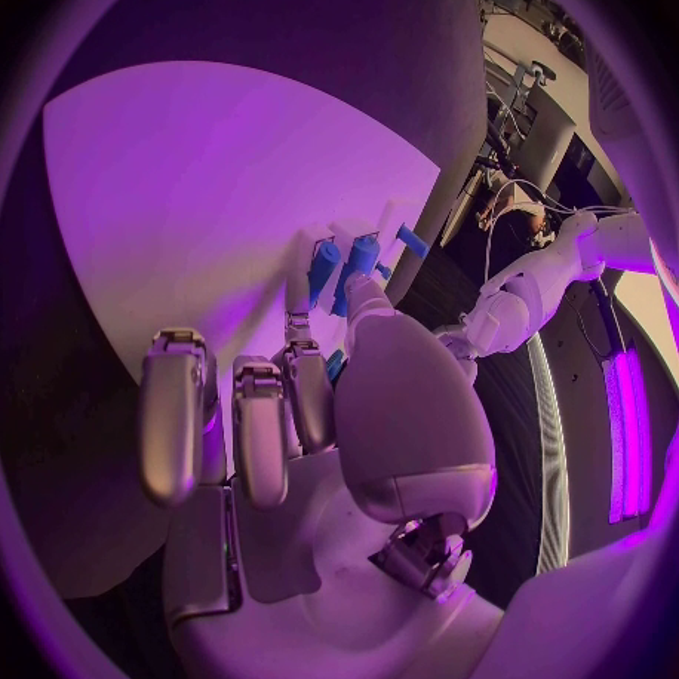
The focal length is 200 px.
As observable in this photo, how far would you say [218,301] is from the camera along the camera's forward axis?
9.2 centimetres

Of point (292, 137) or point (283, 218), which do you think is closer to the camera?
point (292, 137)

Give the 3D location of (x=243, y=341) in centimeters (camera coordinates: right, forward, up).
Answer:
(-6.7, 12.9, -0.1)

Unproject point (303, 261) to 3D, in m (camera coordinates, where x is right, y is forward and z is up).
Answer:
(-0.023, 0.120, 0.039)

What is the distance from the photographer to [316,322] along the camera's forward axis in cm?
21.0

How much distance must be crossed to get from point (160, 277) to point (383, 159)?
158 mm

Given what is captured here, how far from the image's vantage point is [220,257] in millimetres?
79

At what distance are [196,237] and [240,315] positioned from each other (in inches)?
2.07

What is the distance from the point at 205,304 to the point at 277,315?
0.063 metres

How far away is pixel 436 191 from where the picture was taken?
0.994 ft

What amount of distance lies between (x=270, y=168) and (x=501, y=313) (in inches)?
13.66

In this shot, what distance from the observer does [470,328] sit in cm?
29.2

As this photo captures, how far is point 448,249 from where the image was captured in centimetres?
207.0

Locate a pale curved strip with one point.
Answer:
[553, 455]

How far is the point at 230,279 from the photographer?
91mm

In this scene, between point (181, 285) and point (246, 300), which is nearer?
point (181, 285)

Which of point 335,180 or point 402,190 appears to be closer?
point 335,180

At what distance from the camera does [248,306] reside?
0.372 ft
